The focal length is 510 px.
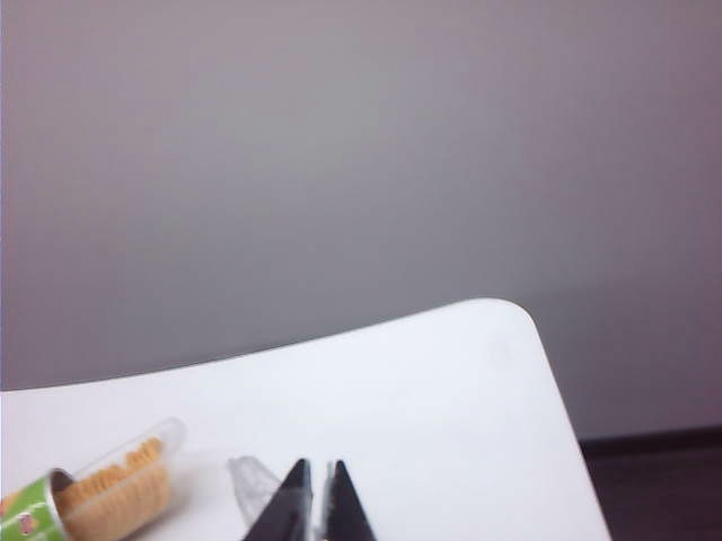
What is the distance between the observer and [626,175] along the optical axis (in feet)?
2.462

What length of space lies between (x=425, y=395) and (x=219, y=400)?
0.195 meters

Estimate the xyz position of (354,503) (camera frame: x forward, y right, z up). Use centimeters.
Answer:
(8.2, -0.2, -3.8)

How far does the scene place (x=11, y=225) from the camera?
86.1cm

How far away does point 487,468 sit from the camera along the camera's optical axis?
0.340m

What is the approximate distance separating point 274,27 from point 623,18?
43.9cm

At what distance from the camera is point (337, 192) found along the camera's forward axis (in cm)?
79.0

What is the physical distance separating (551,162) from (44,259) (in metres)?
0.851

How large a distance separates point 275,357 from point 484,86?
17.95 inches

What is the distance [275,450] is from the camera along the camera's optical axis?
1.333 ft

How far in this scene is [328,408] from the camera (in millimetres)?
431

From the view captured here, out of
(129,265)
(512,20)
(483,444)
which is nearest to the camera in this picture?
(483,444)

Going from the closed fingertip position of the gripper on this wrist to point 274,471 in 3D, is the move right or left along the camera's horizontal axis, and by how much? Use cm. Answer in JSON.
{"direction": "left", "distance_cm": 6.1}

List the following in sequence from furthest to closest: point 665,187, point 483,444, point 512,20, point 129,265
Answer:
1. point 129,265
2. point 665,187
3. point 512,20
4. point 483,444

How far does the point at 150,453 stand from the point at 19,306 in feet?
2.521

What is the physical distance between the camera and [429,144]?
74.1 centimetres

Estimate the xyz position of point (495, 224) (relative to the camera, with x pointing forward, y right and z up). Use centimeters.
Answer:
(80.6, 20.2, 6.9)

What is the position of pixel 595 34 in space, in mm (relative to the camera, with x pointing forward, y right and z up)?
(651, 288, 297)

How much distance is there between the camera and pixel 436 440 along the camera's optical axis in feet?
1.225

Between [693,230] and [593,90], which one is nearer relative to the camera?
[593,90]

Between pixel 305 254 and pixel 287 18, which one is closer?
pixel 287 18

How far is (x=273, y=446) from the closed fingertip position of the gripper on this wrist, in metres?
0.338

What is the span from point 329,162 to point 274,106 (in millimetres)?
110

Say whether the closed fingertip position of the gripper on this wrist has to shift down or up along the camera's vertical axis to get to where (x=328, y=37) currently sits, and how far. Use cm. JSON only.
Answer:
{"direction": "up", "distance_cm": 33.9}

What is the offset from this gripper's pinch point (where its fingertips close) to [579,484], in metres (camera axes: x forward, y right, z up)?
(0.217, 0.137, -0.094)

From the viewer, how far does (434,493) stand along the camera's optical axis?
337mm
